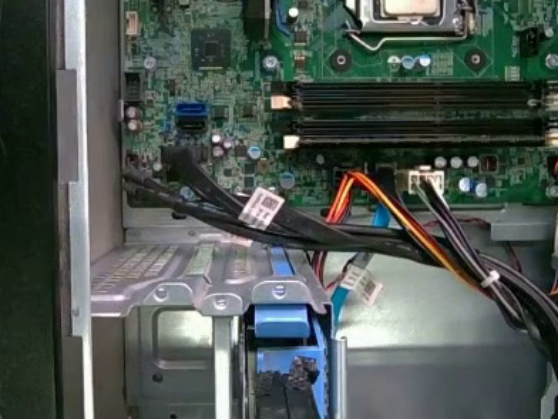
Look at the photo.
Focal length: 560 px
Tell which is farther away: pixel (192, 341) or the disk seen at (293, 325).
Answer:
pixel (192, 341)
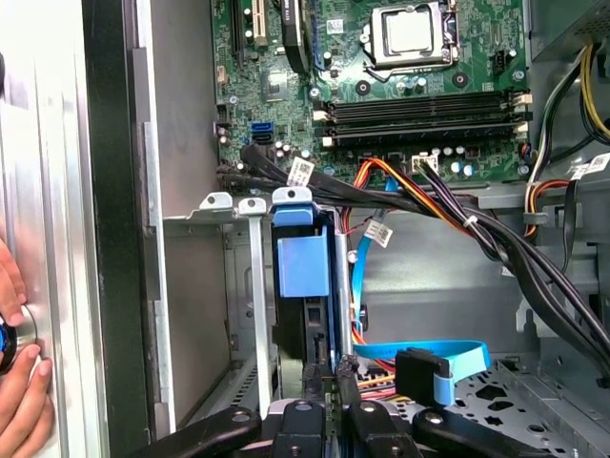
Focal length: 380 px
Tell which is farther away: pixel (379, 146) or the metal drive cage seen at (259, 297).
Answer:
pixel (379, 146)
